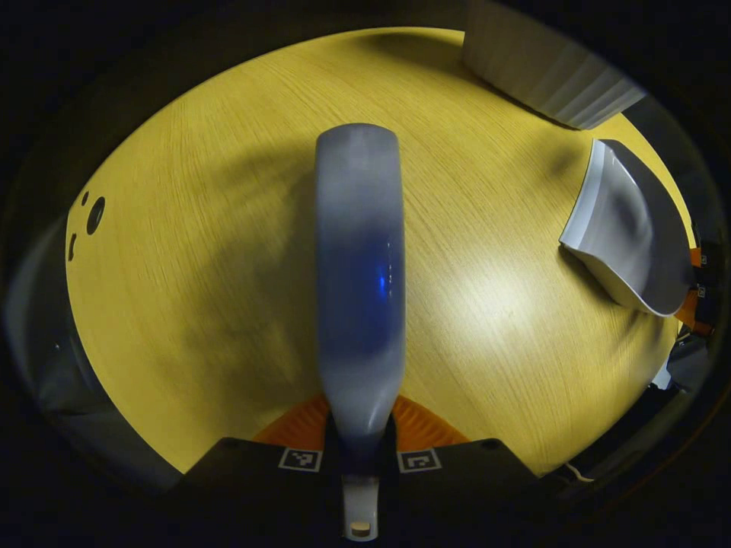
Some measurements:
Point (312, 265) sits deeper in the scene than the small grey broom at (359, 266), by 38mm.
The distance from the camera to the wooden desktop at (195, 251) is 132mm.
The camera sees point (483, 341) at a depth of 129mm.
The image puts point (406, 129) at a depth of 133mm.
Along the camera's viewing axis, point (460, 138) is 132mm out.
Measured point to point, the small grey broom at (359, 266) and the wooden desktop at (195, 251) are 118mm apart.
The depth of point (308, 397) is 129mm.
